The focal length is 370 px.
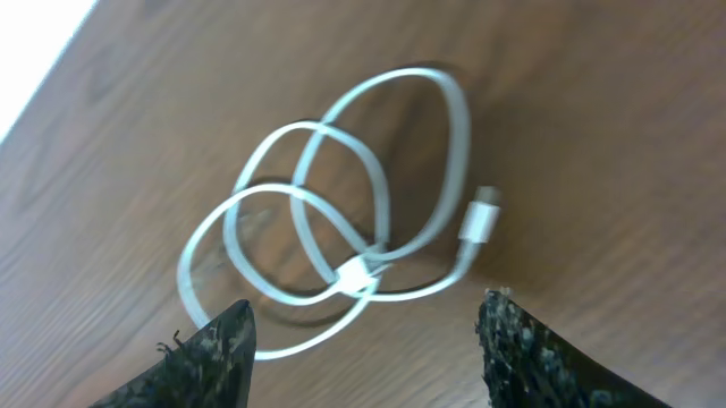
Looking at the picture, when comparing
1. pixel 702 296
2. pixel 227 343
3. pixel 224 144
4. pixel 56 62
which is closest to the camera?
pixel 227 343

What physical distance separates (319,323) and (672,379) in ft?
0.46

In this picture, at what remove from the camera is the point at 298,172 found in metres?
0.21

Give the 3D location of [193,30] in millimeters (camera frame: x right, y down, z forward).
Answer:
(-124, -128, 272)

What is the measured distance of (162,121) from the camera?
27.1 centimetres

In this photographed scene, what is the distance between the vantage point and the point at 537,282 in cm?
14.6

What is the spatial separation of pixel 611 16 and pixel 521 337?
0.473 ft

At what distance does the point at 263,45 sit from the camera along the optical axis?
23.6 cm

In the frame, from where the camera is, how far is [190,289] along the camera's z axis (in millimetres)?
232

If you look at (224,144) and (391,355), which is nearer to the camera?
(391,355)

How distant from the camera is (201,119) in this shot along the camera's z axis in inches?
9.92

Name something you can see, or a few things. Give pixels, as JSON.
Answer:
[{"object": "white cable", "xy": [357, 272]}]

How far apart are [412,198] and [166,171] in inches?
7.26

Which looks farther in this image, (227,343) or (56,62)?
(56,62)

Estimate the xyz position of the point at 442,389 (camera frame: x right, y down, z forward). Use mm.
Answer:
(35, 80, 156)

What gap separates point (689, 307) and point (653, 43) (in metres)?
0.10

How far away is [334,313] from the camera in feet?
0.60

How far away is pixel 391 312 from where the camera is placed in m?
0.17
